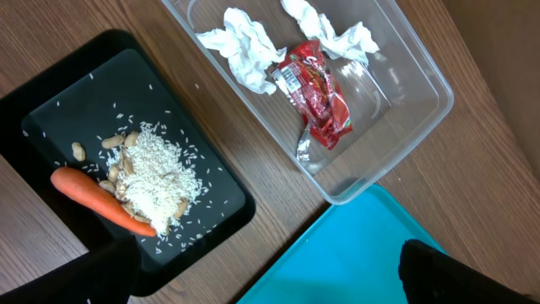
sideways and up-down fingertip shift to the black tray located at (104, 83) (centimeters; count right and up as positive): [-20.3, +0.3]
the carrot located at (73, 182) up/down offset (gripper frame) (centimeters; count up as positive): -9.4
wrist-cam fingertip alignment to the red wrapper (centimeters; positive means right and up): [+3.9, +0.6]
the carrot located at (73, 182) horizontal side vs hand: left
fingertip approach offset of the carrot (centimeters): 19.1
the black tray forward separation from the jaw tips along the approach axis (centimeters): 26.2
